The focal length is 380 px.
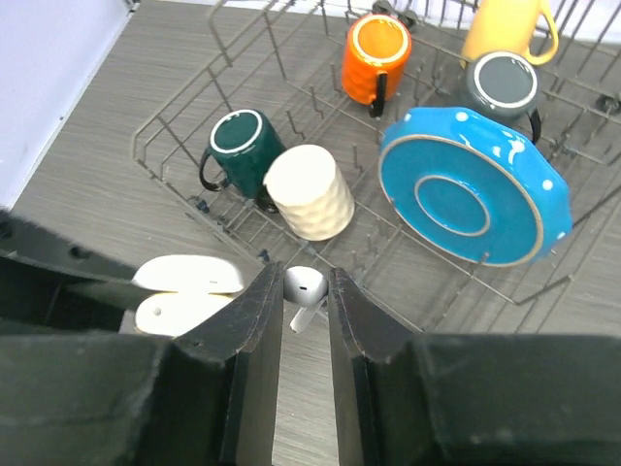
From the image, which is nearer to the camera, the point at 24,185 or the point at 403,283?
the point at 403,283

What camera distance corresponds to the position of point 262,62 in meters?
0.60

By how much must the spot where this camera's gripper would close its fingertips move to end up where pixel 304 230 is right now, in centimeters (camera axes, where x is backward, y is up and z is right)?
(-30.6, 2.0, -0.7)

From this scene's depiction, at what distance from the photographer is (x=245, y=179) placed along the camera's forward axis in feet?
1.57

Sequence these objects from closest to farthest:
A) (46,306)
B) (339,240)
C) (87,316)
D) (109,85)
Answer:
1. (46,306)
2. (87,316)
3. (339,240)
4. (109,85)

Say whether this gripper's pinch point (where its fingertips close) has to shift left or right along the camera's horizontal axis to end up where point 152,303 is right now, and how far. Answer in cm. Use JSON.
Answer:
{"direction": "left", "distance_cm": 7.8}

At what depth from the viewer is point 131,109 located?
66.7cm

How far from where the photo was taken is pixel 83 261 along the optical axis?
19.2 centimetres

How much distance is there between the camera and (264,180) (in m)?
0.45

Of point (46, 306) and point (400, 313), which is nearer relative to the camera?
point (46, 306)

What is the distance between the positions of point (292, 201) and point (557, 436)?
38.8 centimetres

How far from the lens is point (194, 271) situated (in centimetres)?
18.8

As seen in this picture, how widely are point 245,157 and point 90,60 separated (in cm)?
56.5

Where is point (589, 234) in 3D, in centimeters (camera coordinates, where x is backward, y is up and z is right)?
(-47.2, -0.2, 34.8)

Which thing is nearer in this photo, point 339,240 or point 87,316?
point 87,316

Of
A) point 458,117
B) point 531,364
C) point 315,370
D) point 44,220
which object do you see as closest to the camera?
point 531,364

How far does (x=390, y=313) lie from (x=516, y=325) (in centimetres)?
14.7

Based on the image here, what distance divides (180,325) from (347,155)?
1.350 ft

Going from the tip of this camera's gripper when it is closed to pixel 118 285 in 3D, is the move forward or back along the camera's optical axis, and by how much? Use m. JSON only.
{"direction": "forward", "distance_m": 0.046}

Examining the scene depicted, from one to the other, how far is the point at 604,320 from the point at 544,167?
0.872 ft

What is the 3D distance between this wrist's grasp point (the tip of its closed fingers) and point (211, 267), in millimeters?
62

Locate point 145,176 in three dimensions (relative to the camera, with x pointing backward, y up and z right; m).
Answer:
(-0.608, 0.091, -0.268)

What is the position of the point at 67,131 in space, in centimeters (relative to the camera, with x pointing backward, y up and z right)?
(-67.1, 18.0, -43.6)

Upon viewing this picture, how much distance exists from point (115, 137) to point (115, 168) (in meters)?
0.06

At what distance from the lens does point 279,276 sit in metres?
0.14

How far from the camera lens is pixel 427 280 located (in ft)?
1.58

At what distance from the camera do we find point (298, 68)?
0.64 m
